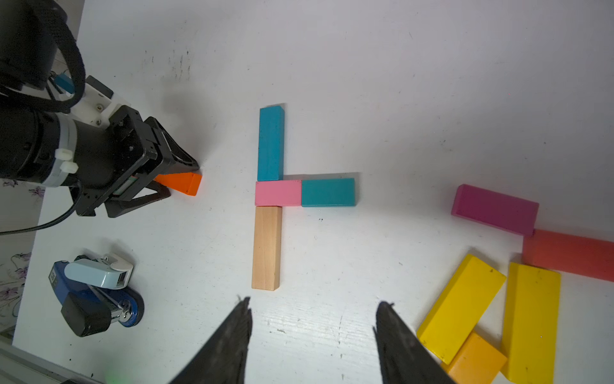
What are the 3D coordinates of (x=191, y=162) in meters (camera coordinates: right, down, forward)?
(-0.155, -0.037, 0.289)

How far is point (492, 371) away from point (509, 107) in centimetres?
23.0

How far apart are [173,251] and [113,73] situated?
0.322 m

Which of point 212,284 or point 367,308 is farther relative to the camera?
point 212,284

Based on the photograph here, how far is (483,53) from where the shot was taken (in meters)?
0.230

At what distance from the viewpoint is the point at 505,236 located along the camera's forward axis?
20.4cm

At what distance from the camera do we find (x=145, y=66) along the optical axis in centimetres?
35.8

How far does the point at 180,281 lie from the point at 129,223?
0.402 feet

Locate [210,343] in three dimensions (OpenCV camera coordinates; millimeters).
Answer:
(-32, 47, 72)

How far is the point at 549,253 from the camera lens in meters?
0.185

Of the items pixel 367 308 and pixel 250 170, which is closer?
pixel 367 308

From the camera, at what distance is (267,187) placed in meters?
0.258

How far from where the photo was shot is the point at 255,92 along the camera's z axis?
11.65 inches

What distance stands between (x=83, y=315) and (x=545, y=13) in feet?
1.940

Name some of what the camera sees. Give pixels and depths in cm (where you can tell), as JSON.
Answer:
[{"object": "tan bar", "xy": [266, 247], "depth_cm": 24.9}, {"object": "red block", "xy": [568, 253]}, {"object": "short teal block", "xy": [328, 192], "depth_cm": 23.8}, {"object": "magenta block", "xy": [495, 209], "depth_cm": 19.6}]

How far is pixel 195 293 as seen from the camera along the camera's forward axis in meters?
0.280

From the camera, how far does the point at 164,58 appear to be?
34.9cm
